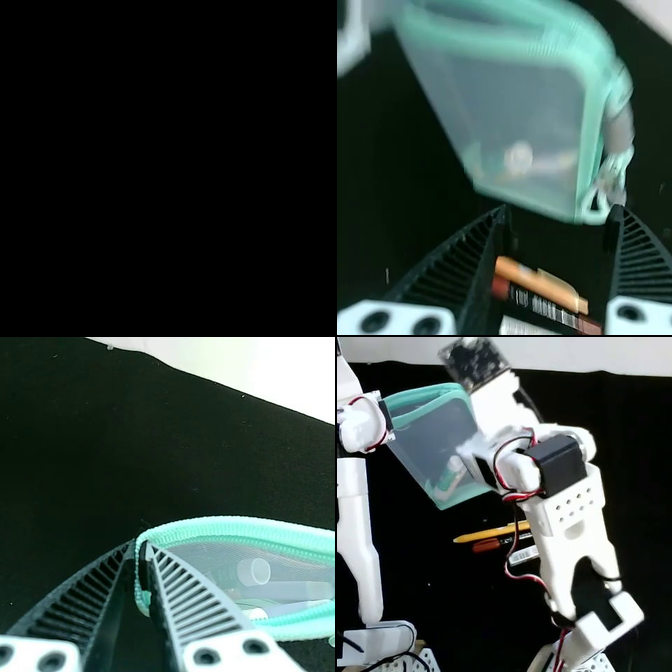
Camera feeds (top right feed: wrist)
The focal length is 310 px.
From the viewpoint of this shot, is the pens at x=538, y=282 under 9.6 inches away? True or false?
false
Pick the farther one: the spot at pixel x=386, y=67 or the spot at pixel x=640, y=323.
spot at pixel x=386, y=67
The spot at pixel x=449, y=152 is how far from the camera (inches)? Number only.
14.2
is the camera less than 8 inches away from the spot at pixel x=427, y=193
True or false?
false
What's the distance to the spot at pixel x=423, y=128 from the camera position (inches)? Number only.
14.5
